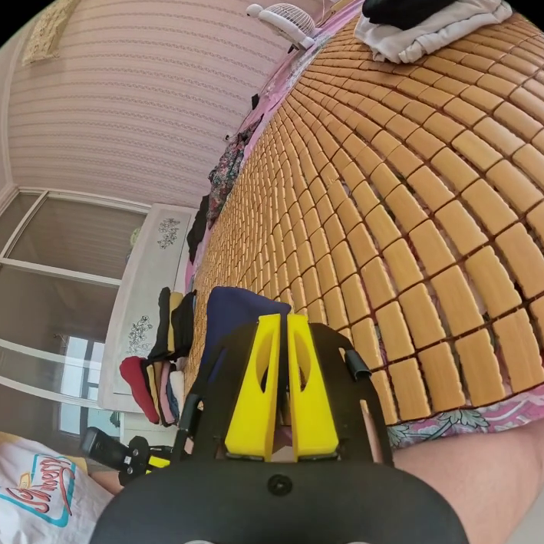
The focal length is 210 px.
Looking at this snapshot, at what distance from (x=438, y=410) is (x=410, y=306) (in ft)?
0.214

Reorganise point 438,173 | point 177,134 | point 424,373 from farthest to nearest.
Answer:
1. point 177,134
2. point 438,173
3. point 424,373

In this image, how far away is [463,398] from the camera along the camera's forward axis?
6.9cm

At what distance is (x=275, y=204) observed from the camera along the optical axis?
361mm

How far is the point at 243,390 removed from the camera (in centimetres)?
6.8

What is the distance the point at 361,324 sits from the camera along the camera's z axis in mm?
146

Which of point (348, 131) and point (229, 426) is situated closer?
point (229, 426)

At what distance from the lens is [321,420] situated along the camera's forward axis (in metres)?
0.056

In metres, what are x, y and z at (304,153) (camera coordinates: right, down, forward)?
(0.049, -0.194, 0.325)

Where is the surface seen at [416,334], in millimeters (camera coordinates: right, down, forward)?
(86, 33, 107)

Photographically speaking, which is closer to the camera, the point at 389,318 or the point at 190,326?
the point at 389,318

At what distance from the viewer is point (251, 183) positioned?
0.590 metres

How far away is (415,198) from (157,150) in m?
2.110

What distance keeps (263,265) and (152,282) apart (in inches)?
57.52

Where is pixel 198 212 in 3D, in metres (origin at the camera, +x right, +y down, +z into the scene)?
(-0.572, -0.475, 1.637)

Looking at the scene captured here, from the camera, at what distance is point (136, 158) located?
1615 mm

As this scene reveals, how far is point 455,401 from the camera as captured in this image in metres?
0.072

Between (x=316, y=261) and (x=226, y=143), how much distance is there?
6.140 ft

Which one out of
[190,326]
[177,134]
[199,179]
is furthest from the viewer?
[199,179]

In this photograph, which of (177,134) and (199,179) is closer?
(177,134)

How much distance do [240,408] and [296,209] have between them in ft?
0.865

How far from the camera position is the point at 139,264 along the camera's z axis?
1548mm

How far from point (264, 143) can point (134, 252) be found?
4.903 ft
